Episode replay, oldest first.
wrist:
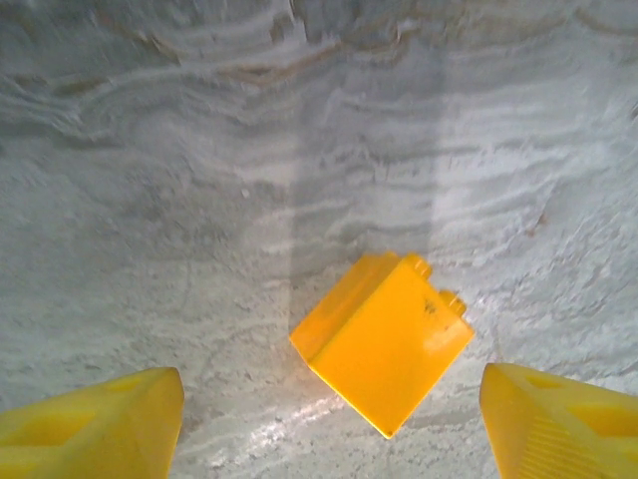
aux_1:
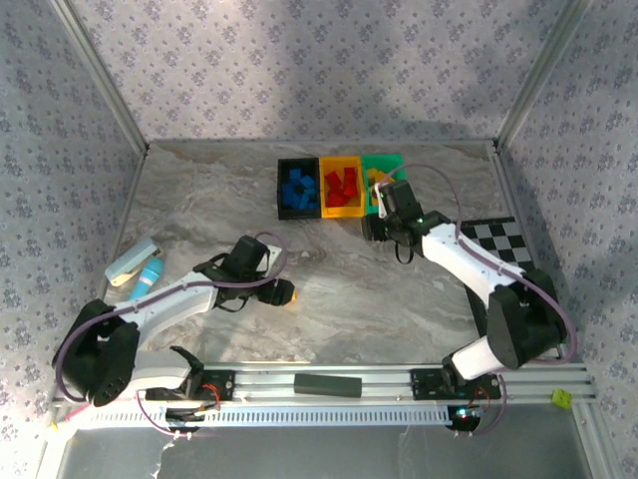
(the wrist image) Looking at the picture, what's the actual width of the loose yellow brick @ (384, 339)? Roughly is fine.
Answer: About 0.04 m
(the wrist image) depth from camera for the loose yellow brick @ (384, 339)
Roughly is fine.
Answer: About 0.10 m
